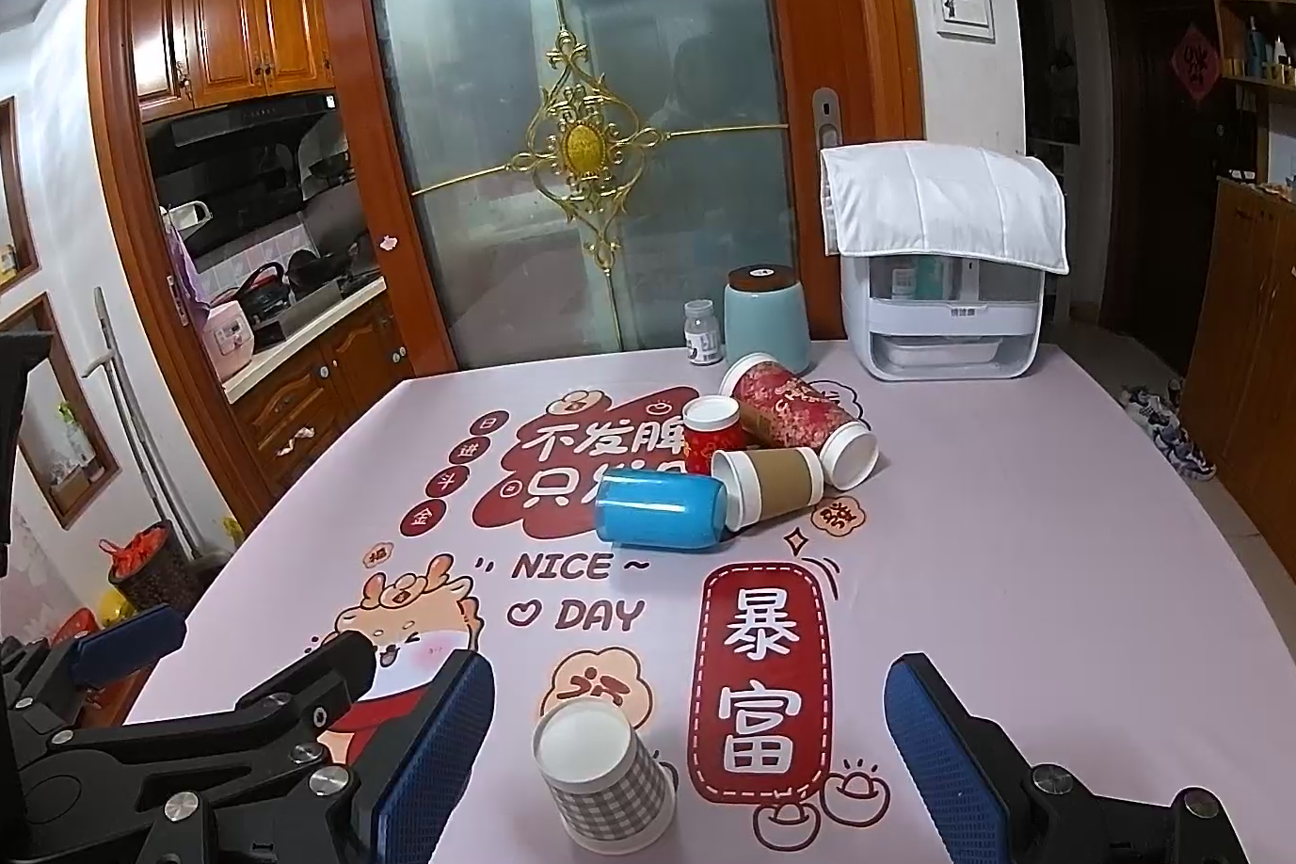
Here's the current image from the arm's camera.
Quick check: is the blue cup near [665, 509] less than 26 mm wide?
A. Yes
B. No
B
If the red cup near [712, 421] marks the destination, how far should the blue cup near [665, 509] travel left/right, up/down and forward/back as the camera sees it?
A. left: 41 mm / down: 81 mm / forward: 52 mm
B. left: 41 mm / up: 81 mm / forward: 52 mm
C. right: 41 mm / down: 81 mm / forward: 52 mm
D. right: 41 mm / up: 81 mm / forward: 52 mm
D
